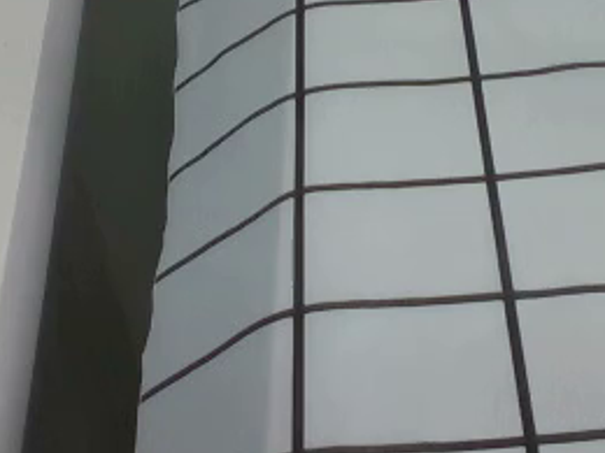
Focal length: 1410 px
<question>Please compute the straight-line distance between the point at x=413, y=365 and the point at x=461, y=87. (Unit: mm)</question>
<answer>90 millimeters</answer>
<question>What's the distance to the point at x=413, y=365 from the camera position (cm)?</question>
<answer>29.3 centimeters</answer>
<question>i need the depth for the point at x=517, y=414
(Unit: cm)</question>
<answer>28.1 centimeters</answer>
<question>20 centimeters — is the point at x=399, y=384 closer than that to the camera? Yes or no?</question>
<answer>no</answer>
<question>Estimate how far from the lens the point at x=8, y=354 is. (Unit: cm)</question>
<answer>31.9 centimeters</answer>
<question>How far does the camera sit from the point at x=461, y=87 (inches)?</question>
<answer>13.9 inches</answer>
